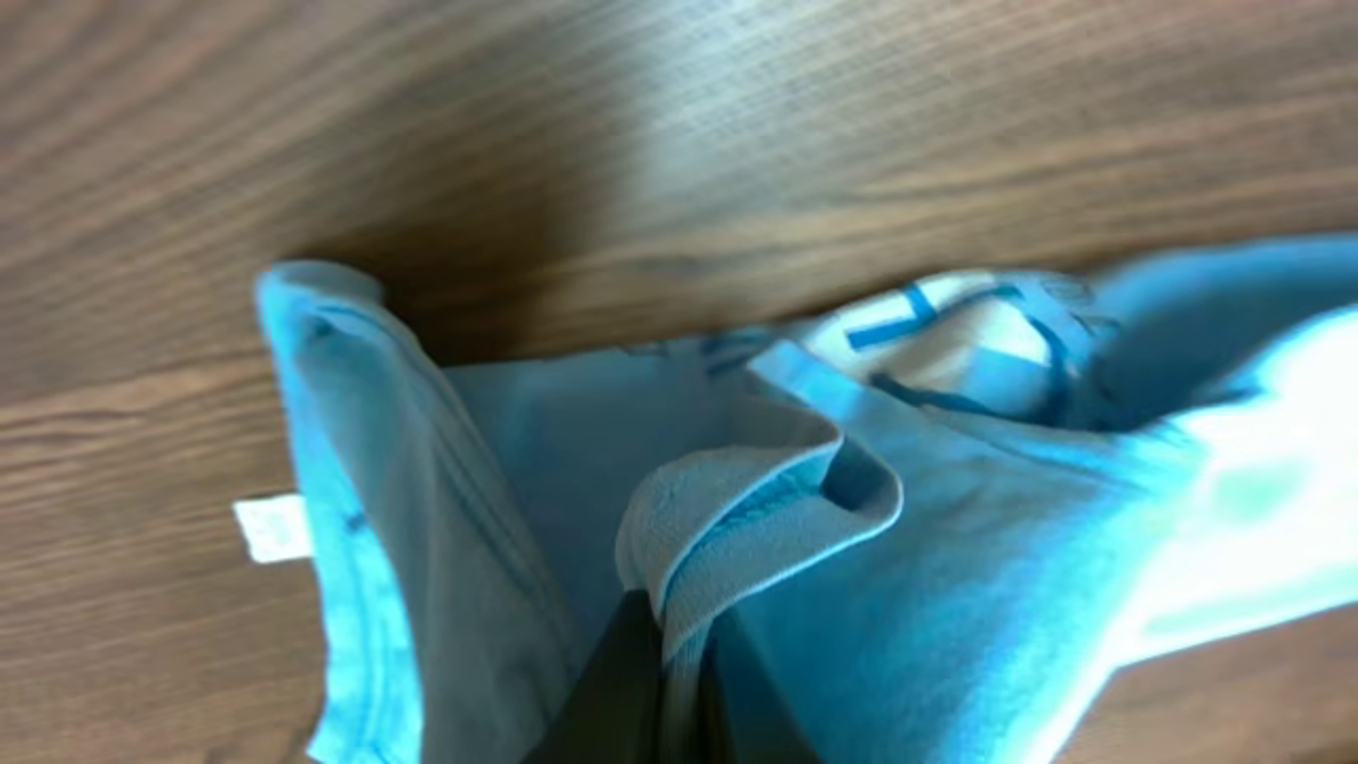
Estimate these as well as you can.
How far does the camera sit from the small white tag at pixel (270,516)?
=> Approximately 25.0 centimeters.
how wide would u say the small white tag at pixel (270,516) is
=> Approximately 2.3 centimeters.
